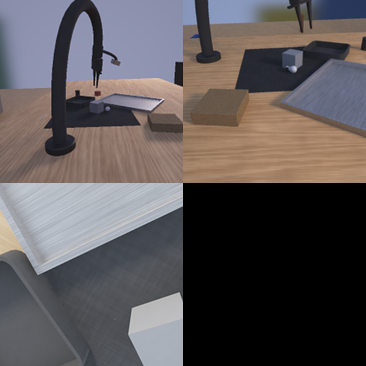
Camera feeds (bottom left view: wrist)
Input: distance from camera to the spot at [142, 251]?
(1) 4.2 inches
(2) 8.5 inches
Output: (2)
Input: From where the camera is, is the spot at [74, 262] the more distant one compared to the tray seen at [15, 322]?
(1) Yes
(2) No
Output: (2)
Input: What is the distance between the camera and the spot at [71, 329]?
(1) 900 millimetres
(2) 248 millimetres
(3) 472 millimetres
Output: (2)
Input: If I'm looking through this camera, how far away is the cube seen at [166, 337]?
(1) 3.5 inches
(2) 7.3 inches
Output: (2)
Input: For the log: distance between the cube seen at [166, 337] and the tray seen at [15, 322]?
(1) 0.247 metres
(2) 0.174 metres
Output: (2)
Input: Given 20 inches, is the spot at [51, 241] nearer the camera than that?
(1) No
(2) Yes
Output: (2)
